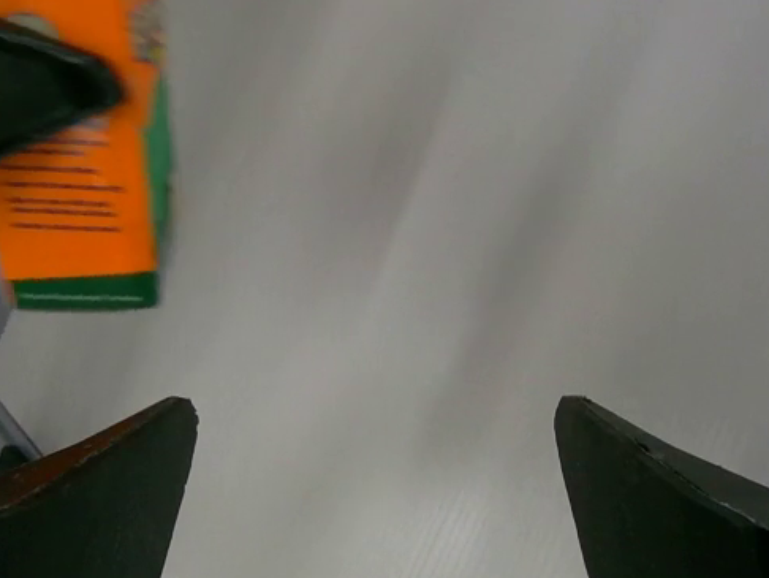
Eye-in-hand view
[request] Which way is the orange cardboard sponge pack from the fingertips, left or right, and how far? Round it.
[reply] left by 9 centimeters
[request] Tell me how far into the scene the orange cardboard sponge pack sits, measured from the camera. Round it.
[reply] about 18 centimeters
